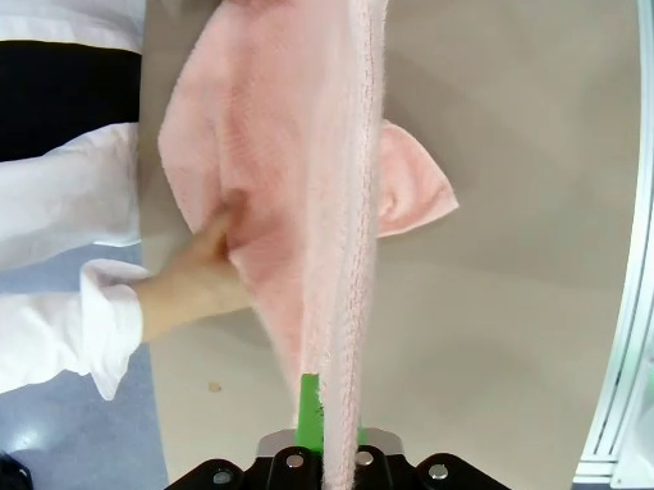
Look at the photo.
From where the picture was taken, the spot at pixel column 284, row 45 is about 46.3 centimeters away.
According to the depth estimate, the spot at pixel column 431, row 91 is 46.6 centimeters from the camera.
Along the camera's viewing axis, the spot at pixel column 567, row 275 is 46.4 centimeters out.
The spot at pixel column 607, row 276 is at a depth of 45.2 centimeters.
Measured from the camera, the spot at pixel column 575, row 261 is 45.9 centimeters away.
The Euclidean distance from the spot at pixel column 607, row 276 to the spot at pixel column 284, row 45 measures 43.3 centimeters.
